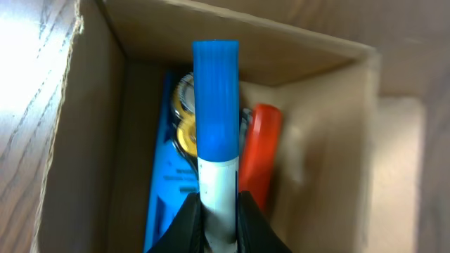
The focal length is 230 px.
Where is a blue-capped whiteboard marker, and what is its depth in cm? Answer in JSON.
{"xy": [216, 66], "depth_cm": 7.1}
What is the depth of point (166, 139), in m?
0.15
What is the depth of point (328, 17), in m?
0.23
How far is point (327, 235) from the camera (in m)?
0.13
